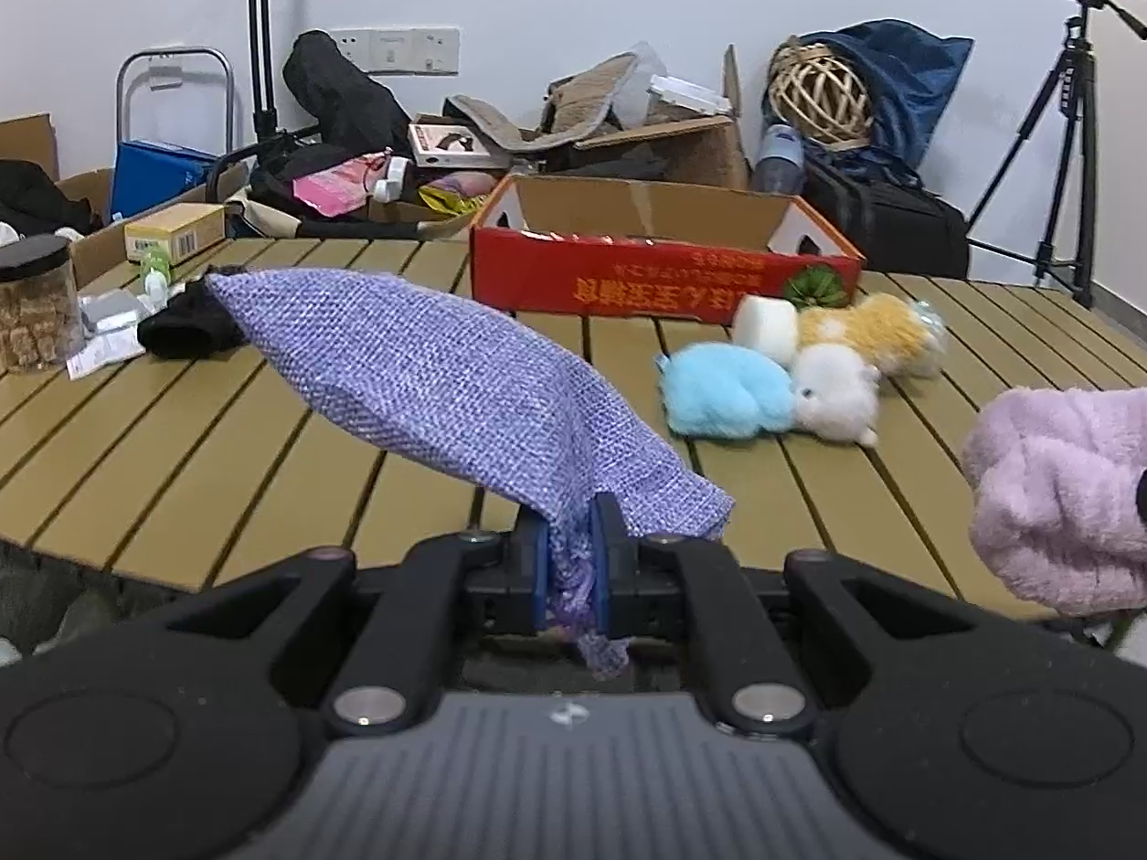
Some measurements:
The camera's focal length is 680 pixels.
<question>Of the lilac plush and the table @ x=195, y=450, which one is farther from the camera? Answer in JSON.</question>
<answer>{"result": "table"}</answer>
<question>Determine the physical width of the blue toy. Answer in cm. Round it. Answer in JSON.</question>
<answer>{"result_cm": 8}</answer>
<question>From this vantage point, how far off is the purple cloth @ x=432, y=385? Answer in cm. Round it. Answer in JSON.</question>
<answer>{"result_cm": 14}</answer>
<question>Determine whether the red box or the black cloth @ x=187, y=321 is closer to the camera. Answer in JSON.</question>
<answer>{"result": "black cloth"}</answer>
